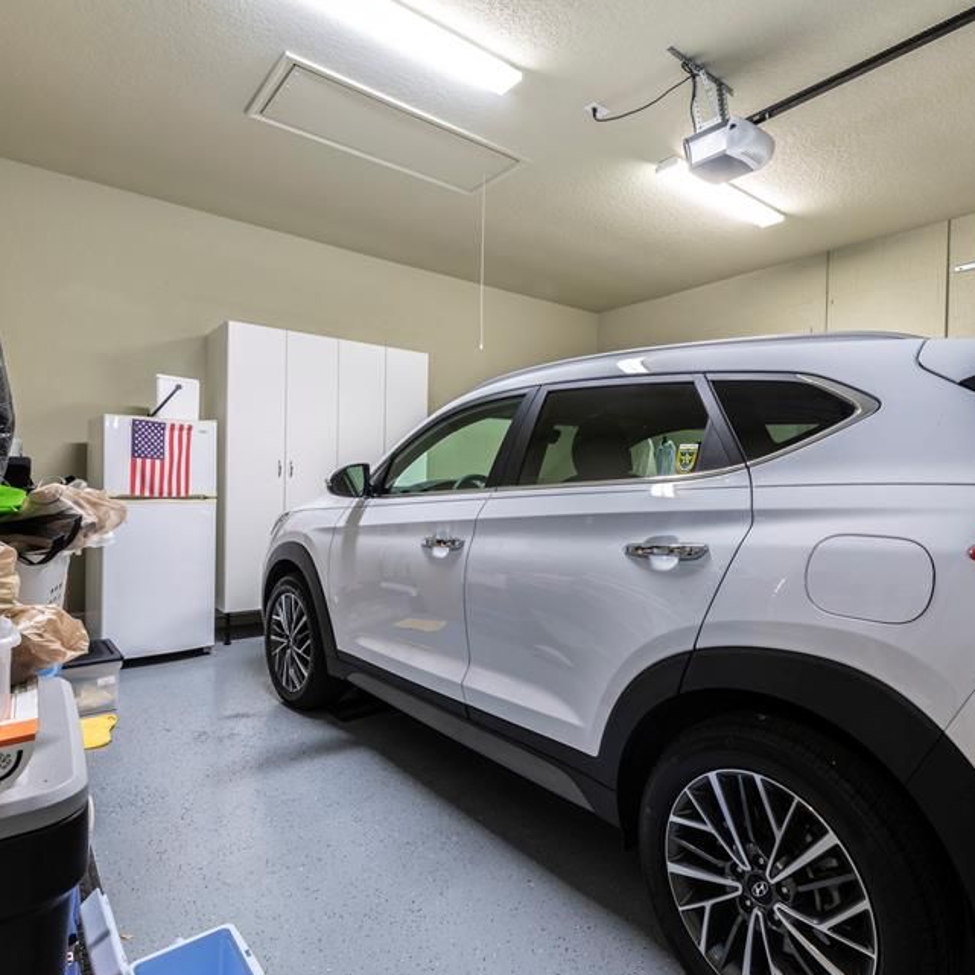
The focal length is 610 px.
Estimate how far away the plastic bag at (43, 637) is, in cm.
77.9
